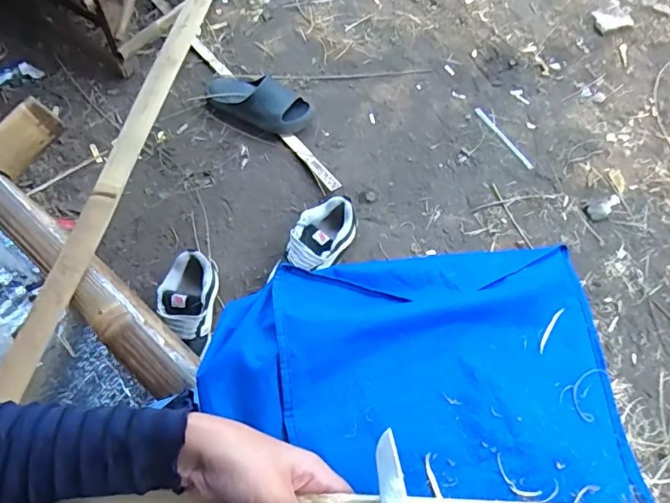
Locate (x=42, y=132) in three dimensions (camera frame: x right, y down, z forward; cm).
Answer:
(-40.5, -16.5, 67.8)

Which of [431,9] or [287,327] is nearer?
[287,327]

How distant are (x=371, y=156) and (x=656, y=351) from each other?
78.2cm

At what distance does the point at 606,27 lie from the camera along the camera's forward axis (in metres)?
1.379

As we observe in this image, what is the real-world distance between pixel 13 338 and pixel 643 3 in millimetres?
1711

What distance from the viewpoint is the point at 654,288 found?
1129 mm

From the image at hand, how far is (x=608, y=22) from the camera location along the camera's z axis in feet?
4.550

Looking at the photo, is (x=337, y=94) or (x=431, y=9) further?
(x=431, y=9)

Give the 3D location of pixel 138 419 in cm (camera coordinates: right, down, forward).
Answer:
(-13.9, 11.9, 34.6)

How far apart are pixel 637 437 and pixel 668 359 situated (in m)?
0.186

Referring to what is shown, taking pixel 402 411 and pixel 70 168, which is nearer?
pixel 402 411

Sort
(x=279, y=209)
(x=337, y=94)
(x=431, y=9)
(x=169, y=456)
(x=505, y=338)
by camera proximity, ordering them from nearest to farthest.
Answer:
(x=169, y=456)
(x=505, y=338)
(x=279, y=209)
(x=337, y=94)
(x=431, y=9)

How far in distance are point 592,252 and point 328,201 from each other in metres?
0.633

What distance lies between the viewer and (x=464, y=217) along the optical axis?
120.2 centimetres

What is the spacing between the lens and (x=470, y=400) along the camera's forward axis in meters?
0.437

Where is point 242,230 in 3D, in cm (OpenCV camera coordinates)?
(-22.1, -5.1, 117.8)

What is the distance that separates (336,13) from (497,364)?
1.290 meters

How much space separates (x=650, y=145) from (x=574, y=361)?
3.278 feet

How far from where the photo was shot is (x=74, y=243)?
56.9 centimetres

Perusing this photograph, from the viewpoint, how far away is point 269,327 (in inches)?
16.12

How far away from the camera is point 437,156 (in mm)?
1272

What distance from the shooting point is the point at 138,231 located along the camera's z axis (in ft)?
3.847

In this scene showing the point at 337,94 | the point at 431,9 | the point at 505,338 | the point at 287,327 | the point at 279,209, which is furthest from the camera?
the point at 431,9
